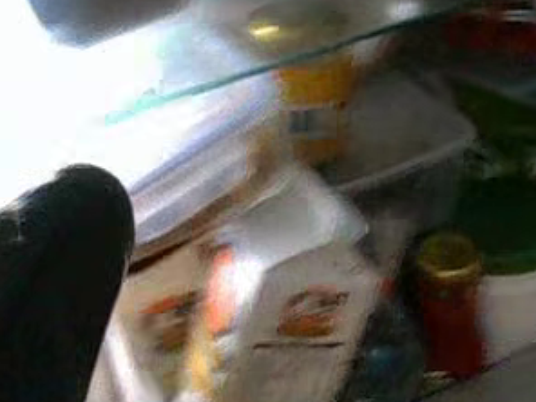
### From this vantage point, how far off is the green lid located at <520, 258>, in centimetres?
approx. 45.4 centimetres

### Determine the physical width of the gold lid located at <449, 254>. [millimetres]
approx. 36 millimetres

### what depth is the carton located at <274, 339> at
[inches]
approx. 15.0 inches

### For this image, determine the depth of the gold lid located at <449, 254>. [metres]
approx. 0.437 metres

